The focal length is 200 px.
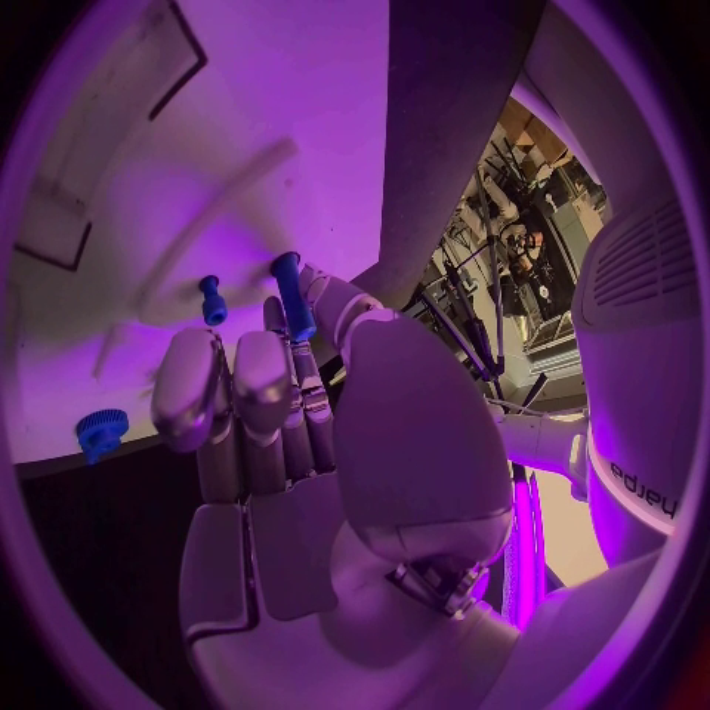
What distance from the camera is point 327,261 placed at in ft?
0.535

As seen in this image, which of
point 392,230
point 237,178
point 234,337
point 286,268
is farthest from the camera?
point 392,230

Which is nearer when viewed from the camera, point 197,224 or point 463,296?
point 197,224

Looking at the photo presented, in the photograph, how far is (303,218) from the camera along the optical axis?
108mm

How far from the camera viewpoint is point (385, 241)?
0.204 meters

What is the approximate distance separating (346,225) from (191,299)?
0.377ft

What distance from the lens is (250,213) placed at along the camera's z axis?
0.080m

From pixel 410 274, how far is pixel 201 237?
362 mm

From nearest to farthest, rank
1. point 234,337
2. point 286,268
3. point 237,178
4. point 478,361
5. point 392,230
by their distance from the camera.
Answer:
1. point 237,178
2. point 286,268
3. point 234,337
4. point 392,230
5. point 478,361

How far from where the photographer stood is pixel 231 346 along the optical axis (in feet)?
0.544

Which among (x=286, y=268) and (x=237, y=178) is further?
(x=286, y=268)

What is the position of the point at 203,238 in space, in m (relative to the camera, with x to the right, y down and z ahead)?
(-0.069, -0.044, 0.073)

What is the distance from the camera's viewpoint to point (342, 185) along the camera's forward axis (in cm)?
10.5

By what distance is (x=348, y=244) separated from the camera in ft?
0.535

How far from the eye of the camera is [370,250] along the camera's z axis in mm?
197

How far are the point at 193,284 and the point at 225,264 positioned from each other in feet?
0.068

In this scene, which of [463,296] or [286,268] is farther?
[463,296]

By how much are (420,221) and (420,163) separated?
9.0 centimetres

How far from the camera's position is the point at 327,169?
0.292 ft

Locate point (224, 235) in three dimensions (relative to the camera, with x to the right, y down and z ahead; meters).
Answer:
(-0.062, -0.047, 0.079)

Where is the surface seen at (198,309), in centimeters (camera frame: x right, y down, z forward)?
(-9.5, -2.3, 10.3)

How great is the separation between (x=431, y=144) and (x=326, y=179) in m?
0.088

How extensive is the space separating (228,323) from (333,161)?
117mm
